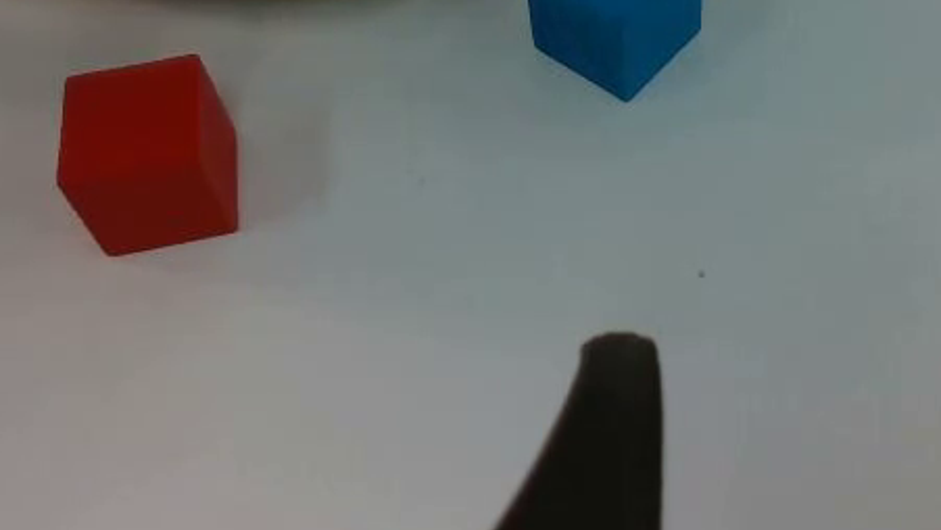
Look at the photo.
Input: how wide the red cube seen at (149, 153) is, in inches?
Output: The true width of the red cube seen at (149, 153) is 2.7 inches.
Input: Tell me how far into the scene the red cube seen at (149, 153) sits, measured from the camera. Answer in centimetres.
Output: Looking through the camera, the red cube seen at (149, 153) is about 43.0 centimetres away.
